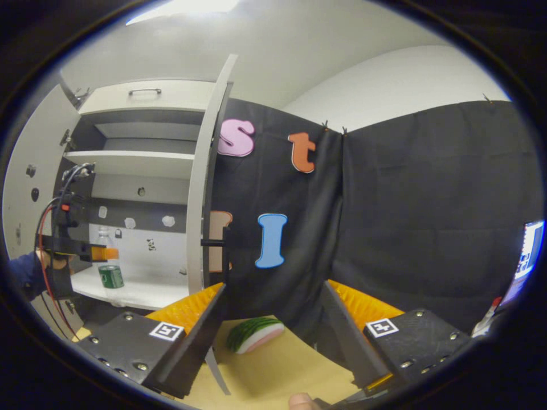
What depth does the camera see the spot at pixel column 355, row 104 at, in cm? 124.9 cm.
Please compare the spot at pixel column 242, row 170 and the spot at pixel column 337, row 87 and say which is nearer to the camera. The spot at pixel column 242, row 170.
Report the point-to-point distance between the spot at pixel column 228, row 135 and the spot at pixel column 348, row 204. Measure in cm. 76.9 cm.
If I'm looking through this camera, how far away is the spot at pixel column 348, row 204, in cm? 99.6 cm.
